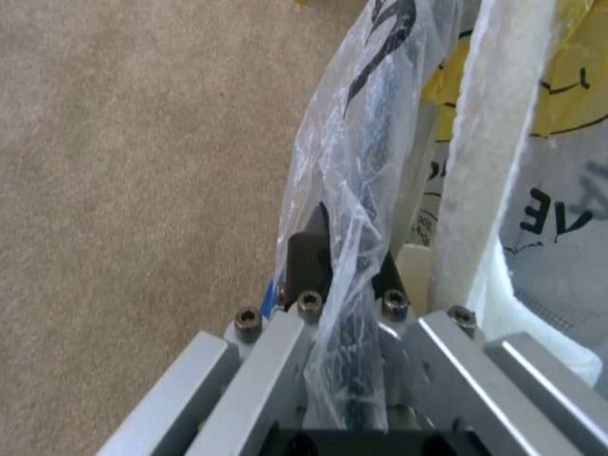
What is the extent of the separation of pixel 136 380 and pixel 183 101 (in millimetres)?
304

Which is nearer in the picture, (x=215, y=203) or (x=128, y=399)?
(x=128, y=399)

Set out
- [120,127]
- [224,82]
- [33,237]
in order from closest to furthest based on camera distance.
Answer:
[33,237] < [120,127] < [224,82]

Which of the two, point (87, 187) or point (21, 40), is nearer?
point (87, 187)

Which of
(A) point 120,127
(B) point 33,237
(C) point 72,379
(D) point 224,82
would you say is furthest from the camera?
(D) point 224,82

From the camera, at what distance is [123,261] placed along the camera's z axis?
0.37 metres

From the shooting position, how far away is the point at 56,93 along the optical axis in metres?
0.43

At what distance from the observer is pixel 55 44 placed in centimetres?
45.3

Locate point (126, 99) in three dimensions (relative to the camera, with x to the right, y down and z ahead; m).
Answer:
(-0.260, -0.143, 0.450)

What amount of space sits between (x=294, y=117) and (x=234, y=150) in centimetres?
11.4

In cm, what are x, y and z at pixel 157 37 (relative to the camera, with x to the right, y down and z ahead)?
(-24.1, -23.9, 50.6)

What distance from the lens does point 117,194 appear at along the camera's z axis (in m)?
0.40

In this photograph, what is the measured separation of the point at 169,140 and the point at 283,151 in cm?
16.7

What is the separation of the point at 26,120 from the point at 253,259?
32.7 centimetres

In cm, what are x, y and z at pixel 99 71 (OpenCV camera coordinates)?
(-30.3, -17.6, 45.5)

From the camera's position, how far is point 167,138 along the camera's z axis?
44.3 cm

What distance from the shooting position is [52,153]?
394 millimetres

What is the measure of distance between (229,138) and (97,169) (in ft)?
0.58

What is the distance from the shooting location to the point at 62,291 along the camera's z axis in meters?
0.34

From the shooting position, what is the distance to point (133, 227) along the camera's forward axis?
38.6 centimetres

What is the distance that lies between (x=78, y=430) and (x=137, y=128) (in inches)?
11.41

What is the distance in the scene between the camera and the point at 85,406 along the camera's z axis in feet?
1.02

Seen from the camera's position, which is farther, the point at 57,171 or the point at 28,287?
the point at 57,171
